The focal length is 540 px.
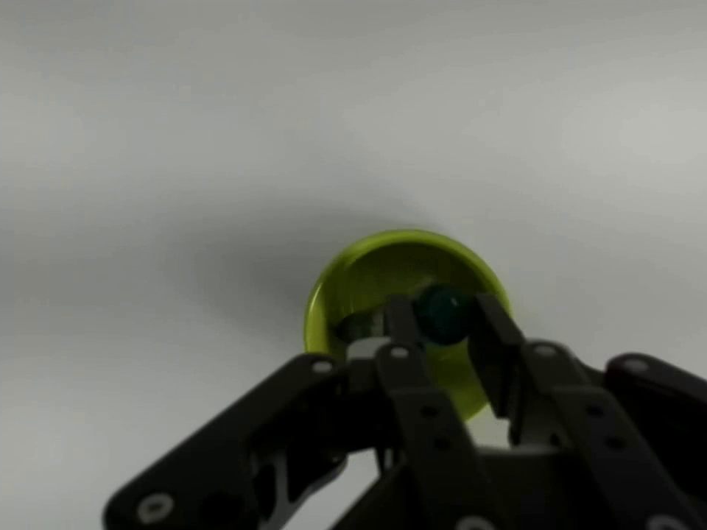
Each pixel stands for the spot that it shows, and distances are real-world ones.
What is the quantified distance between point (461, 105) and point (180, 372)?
0.755 ft

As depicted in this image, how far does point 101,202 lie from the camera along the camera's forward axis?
0.330m

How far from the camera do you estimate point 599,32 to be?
278mm

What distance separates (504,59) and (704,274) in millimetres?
153

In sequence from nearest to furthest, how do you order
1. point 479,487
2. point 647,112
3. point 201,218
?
point 479,487, point 647,112, point 201,218

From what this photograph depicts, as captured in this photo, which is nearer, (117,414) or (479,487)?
(479,487)

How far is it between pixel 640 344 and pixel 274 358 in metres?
0.205

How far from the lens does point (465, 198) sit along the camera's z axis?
29.8cm

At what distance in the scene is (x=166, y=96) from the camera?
316 millimetres

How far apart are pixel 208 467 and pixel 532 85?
0.263m

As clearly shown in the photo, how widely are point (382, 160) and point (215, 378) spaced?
0.548 feet

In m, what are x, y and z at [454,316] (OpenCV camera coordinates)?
(0.030, 0.016, 0.164)

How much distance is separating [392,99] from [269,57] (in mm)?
74

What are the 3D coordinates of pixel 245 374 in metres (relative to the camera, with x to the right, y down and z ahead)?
(-0.066, 0.067, 0.329)

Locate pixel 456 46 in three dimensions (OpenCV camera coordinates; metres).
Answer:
(0.055, -0.117, 0.289)

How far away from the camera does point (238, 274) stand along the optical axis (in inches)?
12.71

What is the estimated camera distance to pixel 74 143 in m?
0.328

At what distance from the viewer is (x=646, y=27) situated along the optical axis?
0.900ft

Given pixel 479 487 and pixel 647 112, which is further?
pixel 647 112

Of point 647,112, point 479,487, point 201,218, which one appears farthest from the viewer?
point 201,218

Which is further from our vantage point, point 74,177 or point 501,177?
point 74,177

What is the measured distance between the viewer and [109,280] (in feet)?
1.101

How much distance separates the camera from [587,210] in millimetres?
289
